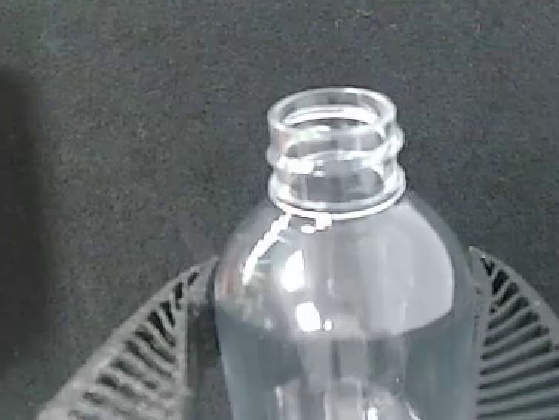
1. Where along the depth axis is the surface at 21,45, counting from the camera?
12.3 inches
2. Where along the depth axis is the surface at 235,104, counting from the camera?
11.0 inches
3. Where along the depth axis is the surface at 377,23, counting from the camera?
11.2 inches
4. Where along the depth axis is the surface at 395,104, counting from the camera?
10.4 inches
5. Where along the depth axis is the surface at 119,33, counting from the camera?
12.0 inches
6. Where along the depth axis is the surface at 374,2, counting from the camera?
11.4 inches
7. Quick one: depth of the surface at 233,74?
11.2 inches
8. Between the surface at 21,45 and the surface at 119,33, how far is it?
1.8 inches
